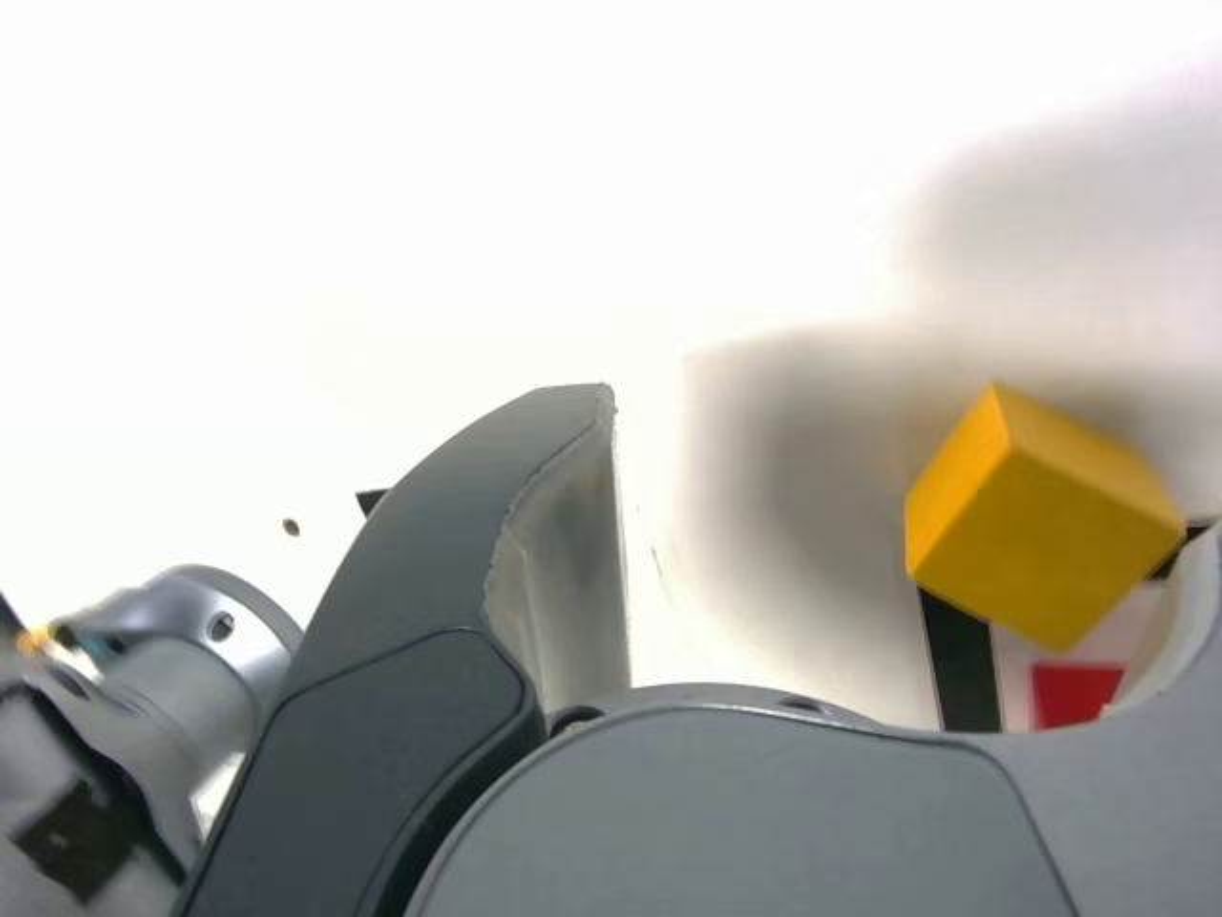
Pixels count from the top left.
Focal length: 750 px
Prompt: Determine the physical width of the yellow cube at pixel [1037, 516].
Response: ~2.1 inches.

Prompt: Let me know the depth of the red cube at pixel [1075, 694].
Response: ~8.5 inches.

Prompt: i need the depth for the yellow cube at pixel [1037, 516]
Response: ~6.3 inches.

